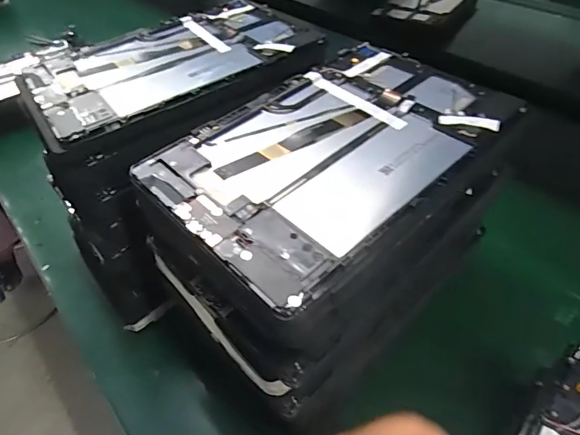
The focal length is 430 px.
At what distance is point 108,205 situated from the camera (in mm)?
318

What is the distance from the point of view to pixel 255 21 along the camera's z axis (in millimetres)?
414

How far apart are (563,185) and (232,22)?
2.131 ft

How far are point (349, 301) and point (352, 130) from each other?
0.124m

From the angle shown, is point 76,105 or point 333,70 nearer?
point 76,105

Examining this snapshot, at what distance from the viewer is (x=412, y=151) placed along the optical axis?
28.1 centimetres

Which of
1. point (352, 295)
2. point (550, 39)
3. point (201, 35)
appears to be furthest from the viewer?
point (550, 39)

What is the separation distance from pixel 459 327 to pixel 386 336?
9.2cm

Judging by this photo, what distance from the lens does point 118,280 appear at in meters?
0.382

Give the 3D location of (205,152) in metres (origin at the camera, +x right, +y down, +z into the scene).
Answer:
(-0.057, -0.044, 0.281)

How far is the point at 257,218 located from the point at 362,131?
0.357ft

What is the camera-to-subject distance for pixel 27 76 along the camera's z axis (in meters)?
0.344

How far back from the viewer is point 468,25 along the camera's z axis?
1231 mm

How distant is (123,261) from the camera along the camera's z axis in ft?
1.185

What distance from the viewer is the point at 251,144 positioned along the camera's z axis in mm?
290

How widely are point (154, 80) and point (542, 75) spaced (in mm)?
1276

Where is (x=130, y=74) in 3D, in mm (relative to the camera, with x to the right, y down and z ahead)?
(-136, -121, 346)

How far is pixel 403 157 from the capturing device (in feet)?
0.908

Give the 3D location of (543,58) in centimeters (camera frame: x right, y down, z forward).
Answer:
(70.2, -44.5, 123.8)

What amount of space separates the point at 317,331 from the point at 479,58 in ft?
4.227

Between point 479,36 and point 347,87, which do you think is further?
point 479,36

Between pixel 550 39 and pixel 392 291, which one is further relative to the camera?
pixel 550 39

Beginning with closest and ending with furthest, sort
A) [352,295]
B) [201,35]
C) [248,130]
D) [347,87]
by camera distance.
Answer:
[352,295] < [248,130] < [347,87] < [201,35]
